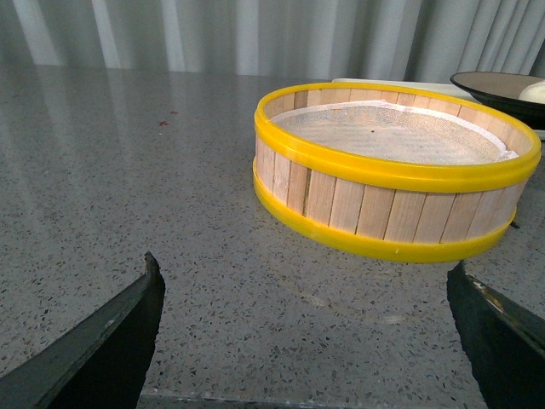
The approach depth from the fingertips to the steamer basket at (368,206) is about 4.0 inches.
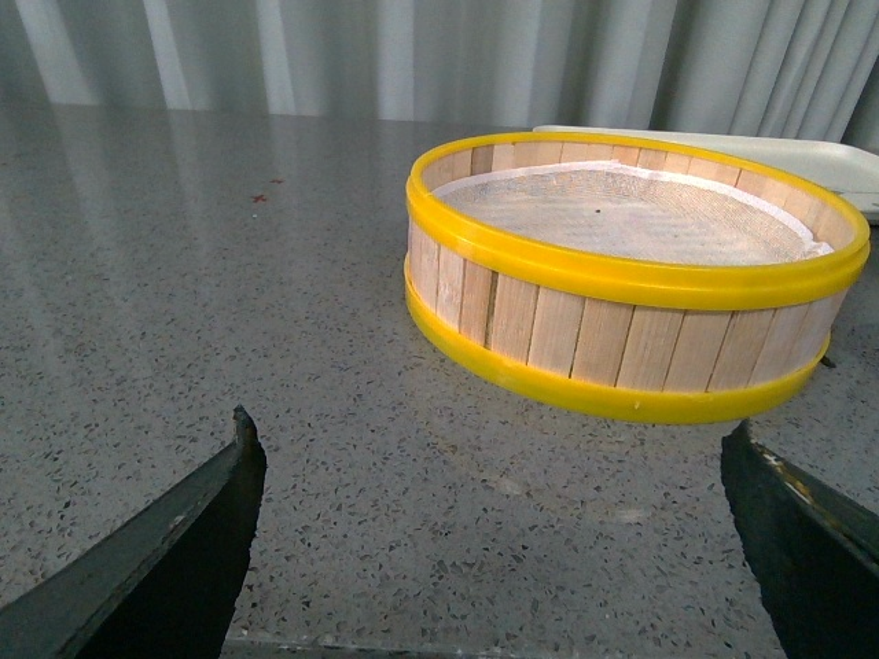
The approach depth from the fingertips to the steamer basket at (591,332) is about 3.9 inches.
